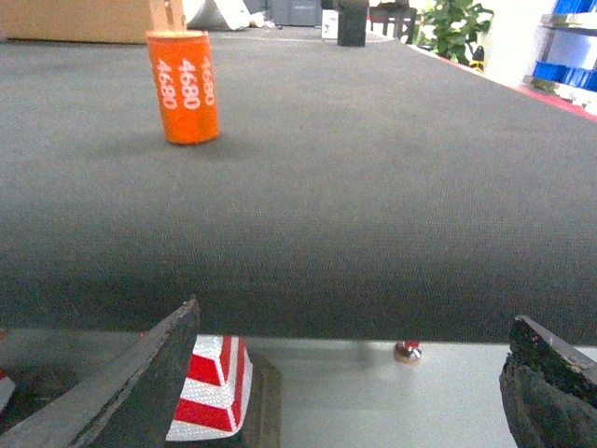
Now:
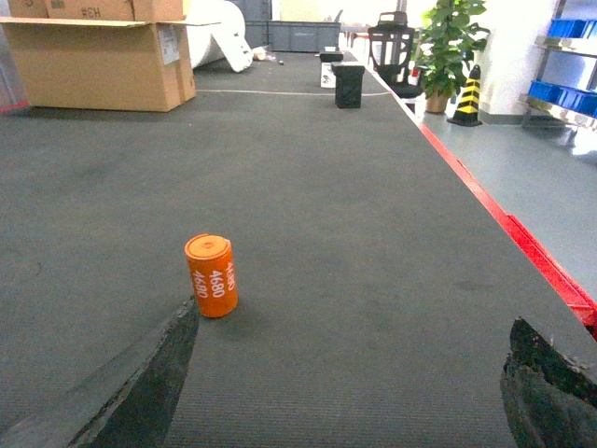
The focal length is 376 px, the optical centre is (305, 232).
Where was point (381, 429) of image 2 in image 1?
[421, 230]
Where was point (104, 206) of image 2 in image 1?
[66, 84]
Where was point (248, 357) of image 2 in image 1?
[229, 169]
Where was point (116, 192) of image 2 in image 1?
[84, 78]
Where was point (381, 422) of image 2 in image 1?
[420, 224]
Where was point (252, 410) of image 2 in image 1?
[231, 209]
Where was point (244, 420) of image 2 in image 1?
[219, 219]
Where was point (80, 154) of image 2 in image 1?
[50, 60]
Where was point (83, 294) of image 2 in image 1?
[18, 128]
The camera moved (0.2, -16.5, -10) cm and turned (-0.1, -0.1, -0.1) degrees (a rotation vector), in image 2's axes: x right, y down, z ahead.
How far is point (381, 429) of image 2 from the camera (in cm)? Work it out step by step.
Match in image 1: (421, 230)
Lens distortion: small
Without the rotation = (421, 230) rotated by (0.1, 0.1, 0.1) degrees = (422, 230)
Shift in y = 230 − 429 = -199 px
Pixels from centre = 230 − 232 = -2 px
Depth = (focal length × move down − pixels from centre × move ahead) / shift = (376 × (-16.5) − (-2) × (-10)) / (-199) = (-6204 − 20) / (-199) = -6224 / (-199) = 31.3 cm
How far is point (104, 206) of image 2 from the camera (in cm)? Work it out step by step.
Match in image 1: (66, 84)
Lens distortion: small
Without the rotation = (66, 84) rotated by (0.1, 0.1, 0.1) degrees = (67, 83)
Shift in y = 83 − 206 = -123 px
Pixels from centre = 83 − 232 = -149 px
Depth = (focal length × move down − pixels from centre × move ahead) / shift = (376 × (-16.5) − (-149) × (-10)) / (-123) = (-6204 − 1490) / (-123) = -7694 / (-123) = 62.6 cm
